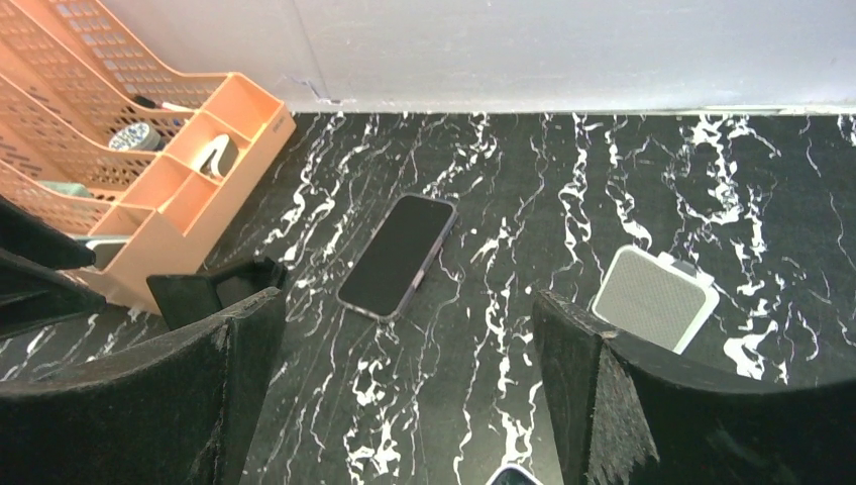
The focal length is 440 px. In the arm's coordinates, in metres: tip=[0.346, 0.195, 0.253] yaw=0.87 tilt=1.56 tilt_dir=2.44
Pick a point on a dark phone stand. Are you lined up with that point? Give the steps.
Dark phone stand: pixel (191, 295)
Going straight down, the gripper lands at: (492, 464)
Error right in the picture ~ -0.237 m
Error up in the picture ~ 0.130 m
Picture right, in the arm's axes = (cos(yaw), sin(yaw)) = (cos(0.87), sin(0.87)) = (0.645, 0.764)
Picture up, in the arm's axes = (-sin(yaw), cos(yaw)) = (-0.764, 0.645)
Move = error right * picture right + error up * picture up = -0.237 * (0.645, 0.764) + 0.130 * (-0.764, 0.645) = (-0.252, -0.097) m
New position = tip + move = (0.346, 0.195) + (-0.252, -0.097) = (0.094, 0.098) m
Length of the move = sqrt((-0.252)**2 + (-0.097)**2) = 0.270 m
Lined up (within 0.02 m)? 0.270 >= 0.02, so no
